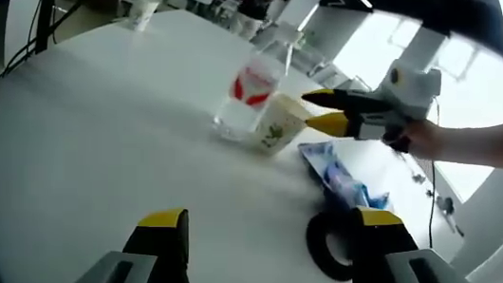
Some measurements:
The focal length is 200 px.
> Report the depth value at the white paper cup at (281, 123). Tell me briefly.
The camera is 281 mm from the white paper cup at (281, 123).
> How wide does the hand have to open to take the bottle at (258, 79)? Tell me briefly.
Close to 50 mm.
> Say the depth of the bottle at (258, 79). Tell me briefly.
Around 239 mm.
